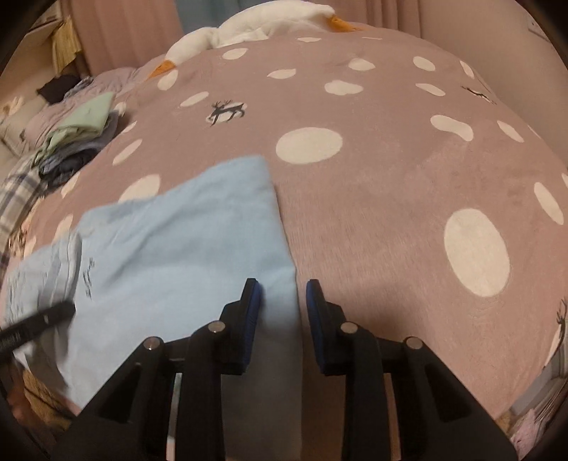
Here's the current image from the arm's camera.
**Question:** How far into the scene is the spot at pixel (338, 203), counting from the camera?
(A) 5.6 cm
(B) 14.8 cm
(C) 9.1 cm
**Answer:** B

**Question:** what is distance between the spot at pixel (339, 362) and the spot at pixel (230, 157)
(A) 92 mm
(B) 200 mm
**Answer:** B

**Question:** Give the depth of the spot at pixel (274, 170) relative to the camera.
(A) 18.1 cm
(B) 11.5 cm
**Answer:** A

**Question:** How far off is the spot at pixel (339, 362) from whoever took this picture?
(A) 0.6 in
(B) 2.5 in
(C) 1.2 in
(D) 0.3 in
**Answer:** B

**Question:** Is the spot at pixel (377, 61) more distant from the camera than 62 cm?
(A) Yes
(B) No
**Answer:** B

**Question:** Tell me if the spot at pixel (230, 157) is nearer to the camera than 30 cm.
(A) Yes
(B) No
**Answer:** A

